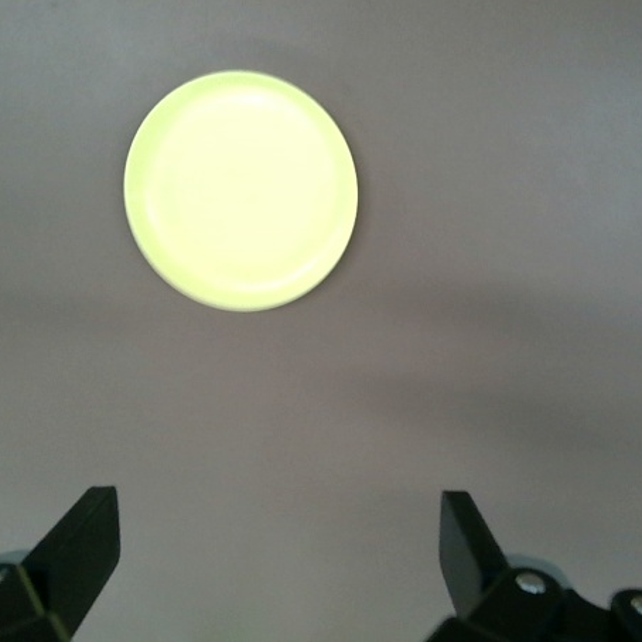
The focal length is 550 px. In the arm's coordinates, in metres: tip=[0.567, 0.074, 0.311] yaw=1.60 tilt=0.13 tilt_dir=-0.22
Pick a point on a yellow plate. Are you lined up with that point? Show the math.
Yellow plate: at (241, 174)
Where the gripper would land: (316, 288)
Offset right in the image ≈ -0.058 m
Offset up in the image ≈ 0.094 m
Image right, in the arm's axes = (cos(yaw), sin(yaw)) = (cos(1.60), sin(1.60)) = (-0.029, 1.000)
Image up, in the arm's axes = (-sin(yaw), cos(yaw)) = (-1.000, -0.029)
Move = offset right × image right + offset up × image up = -0.058 × (-0.029, 1.000) + 0.094 × (-1.000, -0.029) = (-0.092, -0.061) m
Goal = tip + move = (0.567, 0.074) + (-0.092, -0.061) = (0.475, 0.013) m
Length of the move = √((-0.092)² + (-0.061)²) = 0.110 m
Lined up (within 0.02 m)? 0.110 ≥ 0.02, so no
